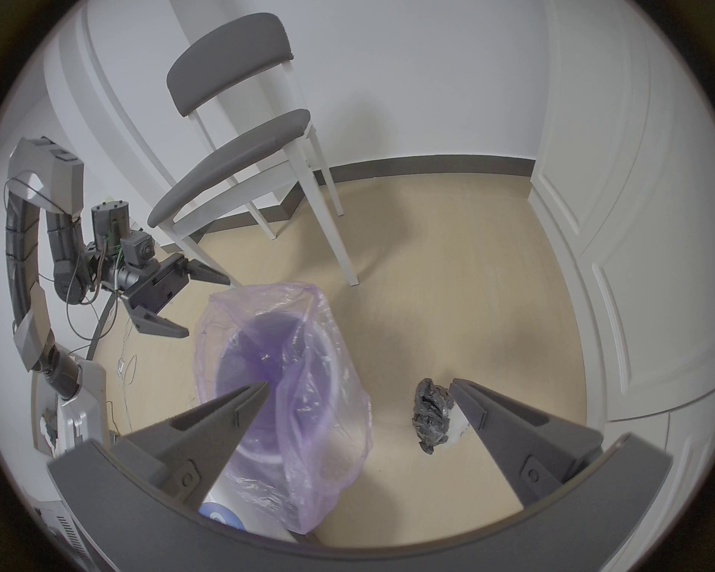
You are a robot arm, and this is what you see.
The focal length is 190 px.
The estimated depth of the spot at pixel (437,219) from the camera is 64.9 cm.
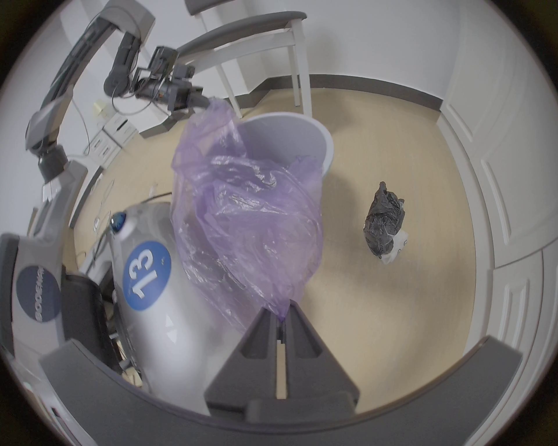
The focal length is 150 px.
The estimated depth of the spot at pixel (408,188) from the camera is 38.4 cm.
